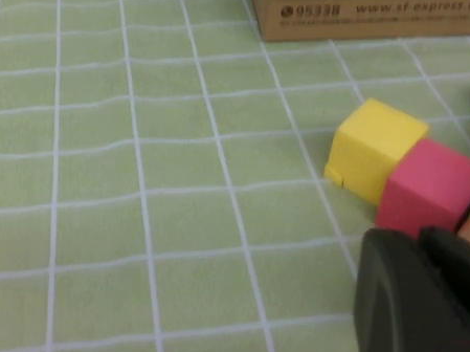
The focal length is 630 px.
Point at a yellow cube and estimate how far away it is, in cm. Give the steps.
Location: (373, 139)
Opposite edges: (345, 187), (396, 110)
Size in the image = sqrt((396 - 345)^2 + (187 - 110)^2) = 92 px
Physical size: about 4.9 cm
Depth = focal length * physical size / size in the image = 630 * 4.9 / 92 = 33.6 cm
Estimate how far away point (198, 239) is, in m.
0.32
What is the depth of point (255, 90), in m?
0.41
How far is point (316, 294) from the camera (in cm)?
29.5
